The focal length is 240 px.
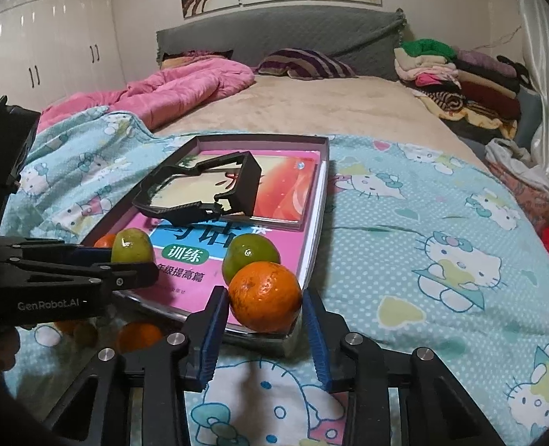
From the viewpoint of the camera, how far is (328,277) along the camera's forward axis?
187mm

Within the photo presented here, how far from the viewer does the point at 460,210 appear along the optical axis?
237 mm

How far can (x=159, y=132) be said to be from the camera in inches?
21.88

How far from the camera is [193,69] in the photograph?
3.717 ft

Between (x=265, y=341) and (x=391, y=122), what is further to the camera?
(x=391, y=122)

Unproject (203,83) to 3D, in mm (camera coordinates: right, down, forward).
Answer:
(-265, -535, 776)

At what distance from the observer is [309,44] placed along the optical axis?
146.8 cm

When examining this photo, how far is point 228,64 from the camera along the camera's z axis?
1156 mm

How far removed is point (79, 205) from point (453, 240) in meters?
0.488

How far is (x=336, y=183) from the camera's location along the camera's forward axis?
0.971 ft

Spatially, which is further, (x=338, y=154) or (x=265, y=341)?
(x=338, y=154)

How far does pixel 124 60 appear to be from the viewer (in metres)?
1.918

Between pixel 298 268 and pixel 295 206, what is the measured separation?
0.073 m

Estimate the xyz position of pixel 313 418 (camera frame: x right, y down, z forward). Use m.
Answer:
(0.023, 0.107, 0.099)

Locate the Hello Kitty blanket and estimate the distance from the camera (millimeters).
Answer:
(447,237), 204 millimeters

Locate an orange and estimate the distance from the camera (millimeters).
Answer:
(265, 296), 106 millimeters

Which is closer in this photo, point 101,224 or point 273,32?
point 101,224

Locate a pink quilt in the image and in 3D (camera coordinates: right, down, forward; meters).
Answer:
(179, 89), at (-0.328, -0.470, 0.701)

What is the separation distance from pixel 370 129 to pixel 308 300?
1.568 ft

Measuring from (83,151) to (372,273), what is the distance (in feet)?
1.776
